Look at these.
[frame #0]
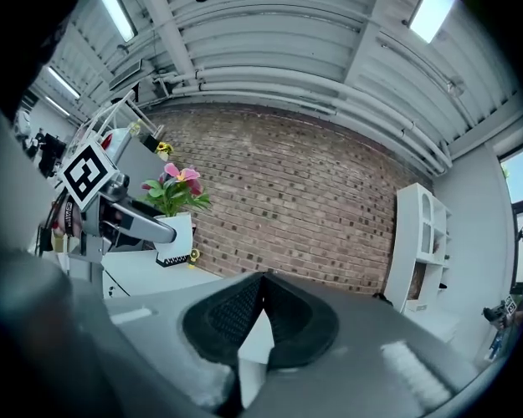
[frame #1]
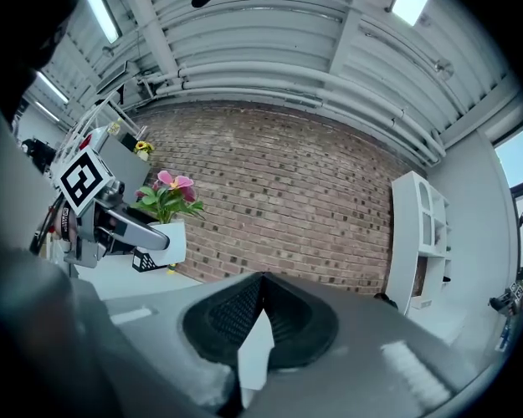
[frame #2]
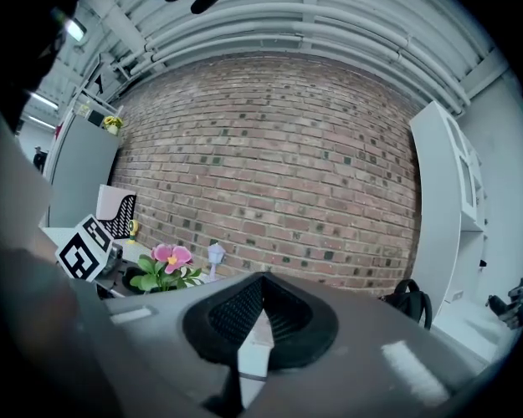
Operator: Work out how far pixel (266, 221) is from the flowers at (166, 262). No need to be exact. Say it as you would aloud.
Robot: Forty-four centimetres.
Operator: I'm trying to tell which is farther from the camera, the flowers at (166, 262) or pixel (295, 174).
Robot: Pixel (295, 174).
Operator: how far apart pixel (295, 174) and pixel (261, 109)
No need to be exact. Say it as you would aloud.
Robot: Forty-four centimetres.
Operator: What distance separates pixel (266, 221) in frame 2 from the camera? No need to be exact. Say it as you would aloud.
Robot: Fifty-seven centimetres.
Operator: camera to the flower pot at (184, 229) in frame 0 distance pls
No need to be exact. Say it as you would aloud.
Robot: Seventeen centimetres.
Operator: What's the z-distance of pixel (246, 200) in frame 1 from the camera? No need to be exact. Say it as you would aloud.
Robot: Ninety-one centimetres.
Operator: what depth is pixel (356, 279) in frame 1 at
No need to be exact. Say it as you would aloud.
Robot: Seventy-seven centimetres.
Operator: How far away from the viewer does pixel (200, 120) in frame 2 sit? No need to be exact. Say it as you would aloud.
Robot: Sixty-six centimetres.
